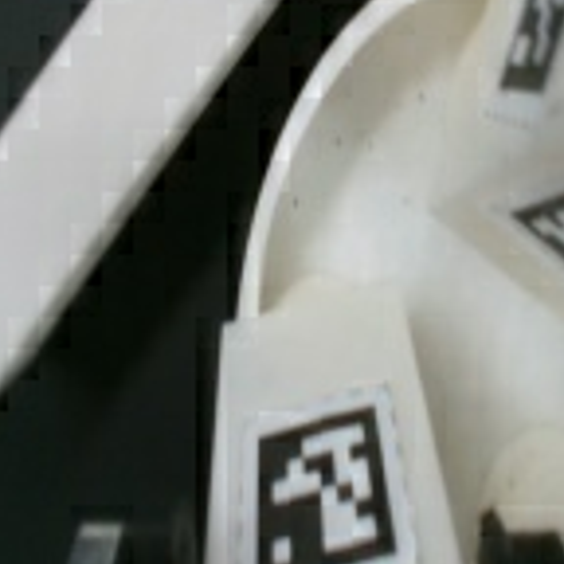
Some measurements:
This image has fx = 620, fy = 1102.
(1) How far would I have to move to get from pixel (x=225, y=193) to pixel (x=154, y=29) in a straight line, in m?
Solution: 0.039 m
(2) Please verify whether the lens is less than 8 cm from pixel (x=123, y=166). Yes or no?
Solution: No
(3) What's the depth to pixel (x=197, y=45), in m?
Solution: 0.119 m
